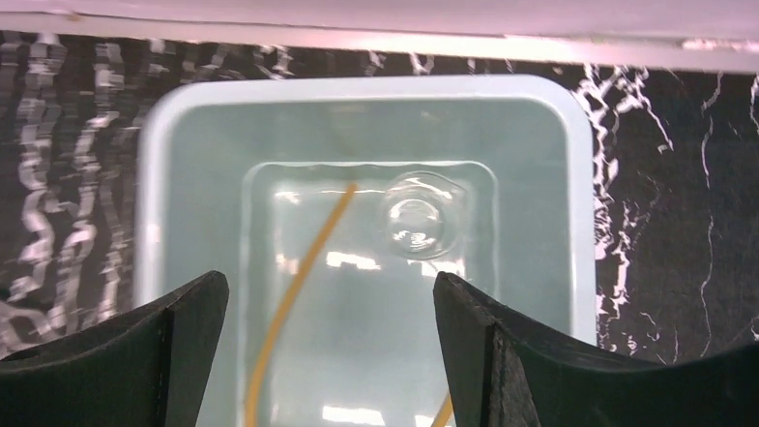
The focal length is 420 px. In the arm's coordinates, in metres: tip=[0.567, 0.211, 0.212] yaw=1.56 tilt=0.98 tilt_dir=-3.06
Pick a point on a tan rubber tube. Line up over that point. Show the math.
Tan rubber tube: pixel (310, 256)
Where the gripper would land: (366, 275)
Gap right in the image ~ -0.044 m
Gap up in the image ~ 0.017 m
Image right, in the arm's axes = (cos(yaw), sin(yaw)) = (cos(1.56), sin(1.56)) = (0.011, 1.000)
Image up, in the arm's axes = (-sin(yaw), cos(yaw)) = (-1.000, 0.011)
Move = gap right * image right + gap up * image up = -0.044 * (0.011, 1.000) + 0.017 * (-1.000, 0.011) = (-0.017, -0.044) m
Target = tip + move = (0.567, 0.211) + (-0.017, -0.044) = (0.550, 0.167) m
Length of the move = sqrt((-0.017)**2 + (-0.044)**2) = 0.047 m
Lined up before the move (within 0.02 m)? 0.047 >= 0.02, so no
